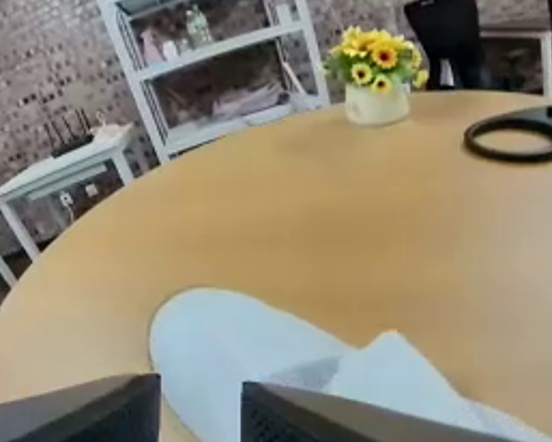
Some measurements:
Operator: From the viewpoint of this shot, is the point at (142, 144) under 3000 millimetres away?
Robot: Yep.
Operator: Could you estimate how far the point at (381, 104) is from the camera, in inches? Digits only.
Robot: 23.3
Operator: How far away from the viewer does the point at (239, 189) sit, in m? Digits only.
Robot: 0.515
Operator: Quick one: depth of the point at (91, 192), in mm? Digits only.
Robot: 2373
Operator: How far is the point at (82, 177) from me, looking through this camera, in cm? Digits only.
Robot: 155.1
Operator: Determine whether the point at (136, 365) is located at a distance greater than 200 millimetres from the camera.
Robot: Yep.
